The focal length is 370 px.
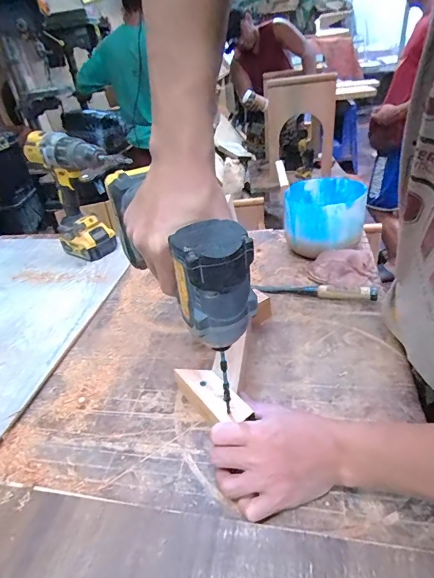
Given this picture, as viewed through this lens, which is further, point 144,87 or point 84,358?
point 144,87

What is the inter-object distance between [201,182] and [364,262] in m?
0.466

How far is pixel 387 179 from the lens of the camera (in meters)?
2.025

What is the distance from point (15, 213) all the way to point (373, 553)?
2684mm

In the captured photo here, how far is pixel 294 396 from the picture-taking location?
463 millimetres

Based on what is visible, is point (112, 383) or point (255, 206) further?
point (255, 206)

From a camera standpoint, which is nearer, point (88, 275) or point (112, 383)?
point (112, 383)

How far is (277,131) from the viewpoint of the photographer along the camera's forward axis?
2.699 m

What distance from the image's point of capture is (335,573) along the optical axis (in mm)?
298

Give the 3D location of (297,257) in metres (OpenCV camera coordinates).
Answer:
(0.166, -0.066, 0.753)

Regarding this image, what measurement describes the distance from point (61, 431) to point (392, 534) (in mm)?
381

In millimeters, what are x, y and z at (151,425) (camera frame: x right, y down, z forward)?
(-81, 169, 453)

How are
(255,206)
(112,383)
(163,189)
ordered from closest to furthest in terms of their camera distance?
(163,189), (112,383), (255,206)

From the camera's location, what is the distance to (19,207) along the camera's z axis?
2.434 meters

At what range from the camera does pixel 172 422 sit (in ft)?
1.491

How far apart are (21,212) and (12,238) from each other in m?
1.708

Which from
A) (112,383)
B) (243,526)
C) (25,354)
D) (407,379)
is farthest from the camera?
(25,354)

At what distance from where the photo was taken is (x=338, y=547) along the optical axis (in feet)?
1.031

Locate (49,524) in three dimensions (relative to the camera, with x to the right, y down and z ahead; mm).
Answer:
(-164, 231, 358)

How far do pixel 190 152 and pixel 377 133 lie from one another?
6.110 feet

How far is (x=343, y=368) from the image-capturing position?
49.2 centimetres

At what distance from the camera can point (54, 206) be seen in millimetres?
2078

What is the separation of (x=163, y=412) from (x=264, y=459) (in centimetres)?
16.4
